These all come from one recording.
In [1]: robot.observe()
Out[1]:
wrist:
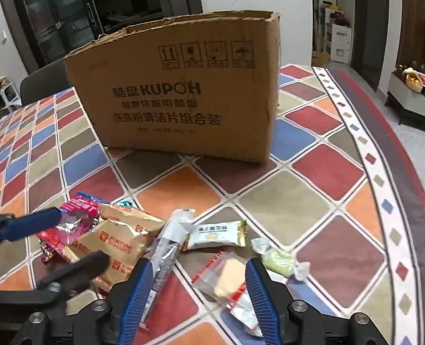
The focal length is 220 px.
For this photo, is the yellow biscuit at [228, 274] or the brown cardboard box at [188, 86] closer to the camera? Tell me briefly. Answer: That's the yellow biscuit.
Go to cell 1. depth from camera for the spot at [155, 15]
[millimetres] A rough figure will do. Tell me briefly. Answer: About 2533 millimetres from the camera.
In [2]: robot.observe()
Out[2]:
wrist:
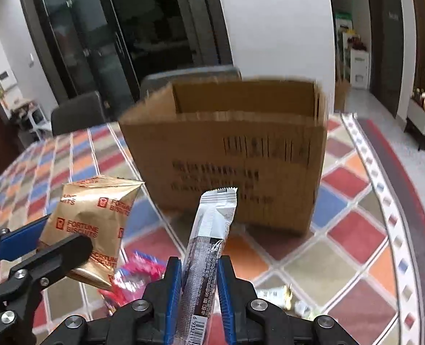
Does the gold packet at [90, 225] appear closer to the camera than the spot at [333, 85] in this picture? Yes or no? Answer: yes
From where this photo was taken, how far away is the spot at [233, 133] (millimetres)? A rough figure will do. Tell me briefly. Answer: Roughly 202 millimetres.
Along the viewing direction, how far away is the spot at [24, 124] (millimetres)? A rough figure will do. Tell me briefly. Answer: The depth is 1555 millimetres.
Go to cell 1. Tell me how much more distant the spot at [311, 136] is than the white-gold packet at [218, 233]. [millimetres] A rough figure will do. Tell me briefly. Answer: Looks like 96 millimetres.
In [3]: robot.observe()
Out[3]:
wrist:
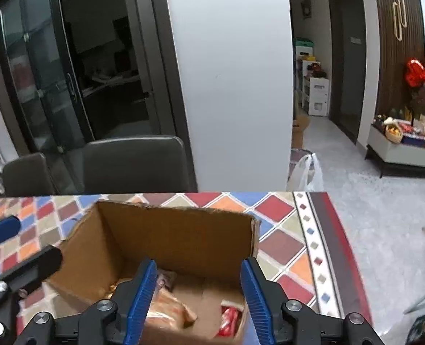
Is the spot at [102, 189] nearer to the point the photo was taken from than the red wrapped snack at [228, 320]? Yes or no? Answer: no
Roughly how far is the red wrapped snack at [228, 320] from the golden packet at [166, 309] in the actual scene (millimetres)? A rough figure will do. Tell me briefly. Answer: Around 86 millimetres.
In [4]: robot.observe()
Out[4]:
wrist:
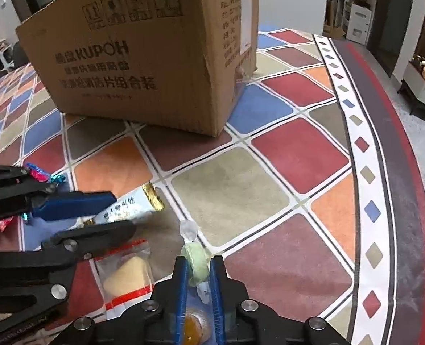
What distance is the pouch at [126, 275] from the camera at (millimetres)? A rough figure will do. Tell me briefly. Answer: The pouch at [126, 275] sits about 122 millimetres away.
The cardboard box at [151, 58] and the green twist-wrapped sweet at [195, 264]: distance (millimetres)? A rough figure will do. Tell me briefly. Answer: Looks like 140 millimetres.
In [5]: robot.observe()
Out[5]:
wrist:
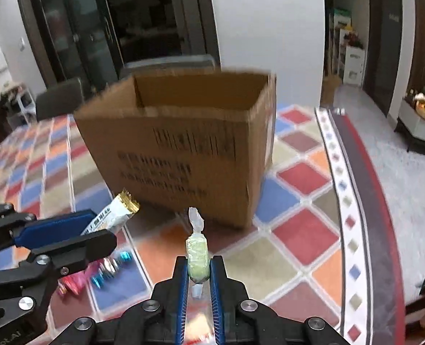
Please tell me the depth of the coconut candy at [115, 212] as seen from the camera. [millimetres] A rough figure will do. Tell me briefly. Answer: 117 millimetres or so.
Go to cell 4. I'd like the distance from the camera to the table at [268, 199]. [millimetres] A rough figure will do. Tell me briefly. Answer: It's roughly 159 millimetres from the lens.
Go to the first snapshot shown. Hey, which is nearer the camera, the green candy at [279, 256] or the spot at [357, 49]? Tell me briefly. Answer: The nearer one is the green candy at [279, 256].
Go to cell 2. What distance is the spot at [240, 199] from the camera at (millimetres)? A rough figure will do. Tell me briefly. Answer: I'd estimate 257 millimetres.
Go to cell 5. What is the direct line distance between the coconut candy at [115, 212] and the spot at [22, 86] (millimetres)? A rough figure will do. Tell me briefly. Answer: 2403 millimetres
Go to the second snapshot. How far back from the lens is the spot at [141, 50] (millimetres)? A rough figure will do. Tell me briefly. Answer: Somewhere near 2924 millimetres.
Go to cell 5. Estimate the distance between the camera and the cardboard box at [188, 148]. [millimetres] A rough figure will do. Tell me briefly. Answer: About 209 millimetres.
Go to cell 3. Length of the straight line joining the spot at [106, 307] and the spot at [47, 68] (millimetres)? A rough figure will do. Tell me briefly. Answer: About 1760 millimetres.
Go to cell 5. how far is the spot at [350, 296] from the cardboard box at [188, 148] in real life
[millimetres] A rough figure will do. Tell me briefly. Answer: ~235 millimetres
